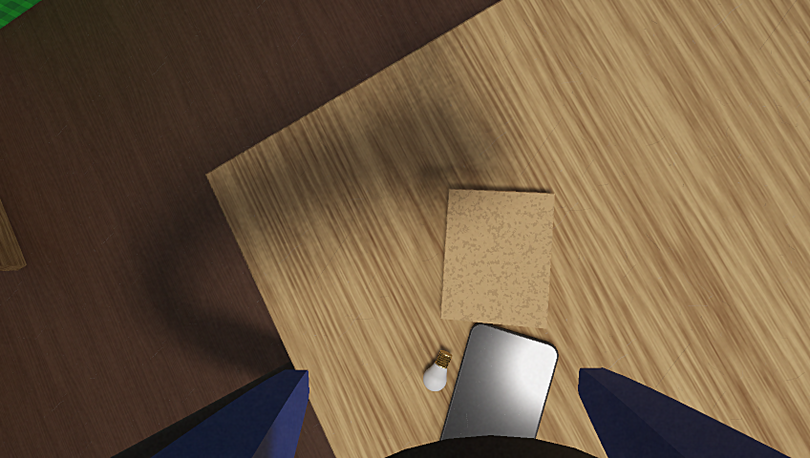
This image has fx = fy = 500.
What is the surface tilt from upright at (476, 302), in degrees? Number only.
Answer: 90
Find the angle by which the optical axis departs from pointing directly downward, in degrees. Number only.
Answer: 11
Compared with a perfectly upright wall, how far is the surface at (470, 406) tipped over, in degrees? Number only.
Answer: 90
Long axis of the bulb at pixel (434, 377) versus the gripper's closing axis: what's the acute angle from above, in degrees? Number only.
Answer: 65
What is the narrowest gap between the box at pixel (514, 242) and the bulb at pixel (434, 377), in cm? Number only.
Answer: 2.9
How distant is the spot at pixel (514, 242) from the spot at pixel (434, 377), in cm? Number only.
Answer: 13.4
